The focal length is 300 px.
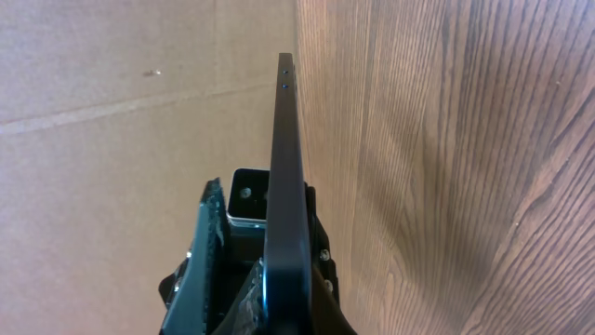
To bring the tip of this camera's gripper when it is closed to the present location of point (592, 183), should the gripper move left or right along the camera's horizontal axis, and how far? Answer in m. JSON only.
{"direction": "right", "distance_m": 0.235}

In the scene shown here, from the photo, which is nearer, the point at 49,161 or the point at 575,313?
the point at 575,313

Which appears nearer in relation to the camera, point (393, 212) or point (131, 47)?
point (131, 47)

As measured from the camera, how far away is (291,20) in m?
0.481

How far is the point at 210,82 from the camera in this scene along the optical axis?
455mm

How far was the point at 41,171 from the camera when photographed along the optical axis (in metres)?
0.385

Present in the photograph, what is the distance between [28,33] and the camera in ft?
1.064

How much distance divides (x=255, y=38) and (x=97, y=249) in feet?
1.356

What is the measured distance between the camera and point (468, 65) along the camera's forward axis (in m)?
0.283

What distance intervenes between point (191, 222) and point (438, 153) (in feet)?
1.389

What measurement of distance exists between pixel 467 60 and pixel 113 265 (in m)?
0.577

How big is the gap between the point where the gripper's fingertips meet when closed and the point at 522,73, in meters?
0.271

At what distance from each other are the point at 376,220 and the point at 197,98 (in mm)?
333

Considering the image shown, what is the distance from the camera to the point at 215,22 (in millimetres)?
422

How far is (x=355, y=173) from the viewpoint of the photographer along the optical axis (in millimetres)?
480

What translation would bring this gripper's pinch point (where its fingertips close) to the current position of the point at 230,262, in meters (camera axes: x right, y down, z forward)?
(-0.038, 0.023, 0.085)

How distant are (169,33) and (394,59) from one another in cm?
29.1

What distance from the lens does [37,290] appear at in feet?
1.475

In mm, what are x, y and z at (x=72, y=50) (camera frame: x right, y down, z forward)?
(-261, -136, 350)

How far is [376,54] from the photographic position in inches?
14.54

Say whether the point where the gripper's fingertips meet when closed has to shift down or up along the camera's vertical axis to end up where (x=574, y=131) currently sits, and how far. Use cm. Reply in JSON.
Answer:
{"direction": "up", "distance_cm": 6.2}

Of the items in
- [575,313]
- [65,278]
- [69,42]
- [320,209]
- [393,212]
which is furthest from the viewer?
[320,209]

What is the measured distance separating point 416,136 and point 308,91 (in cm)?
21.7

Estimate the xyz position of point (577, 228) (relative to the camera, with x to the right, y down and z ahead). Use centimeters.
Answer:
(24.0, 5.2, 25.3)

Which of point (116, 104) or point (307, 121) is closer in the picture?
point (116, 104)

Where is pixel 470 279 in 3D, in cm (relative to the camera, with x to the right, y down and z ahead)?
(21.3, 13.6, 36.0)

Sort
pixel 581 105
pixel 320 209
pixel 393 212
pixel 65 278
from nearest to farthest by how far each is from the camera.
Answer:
pixel 581 105, pixel 393 212, pixel 65 278, pixel 320 209
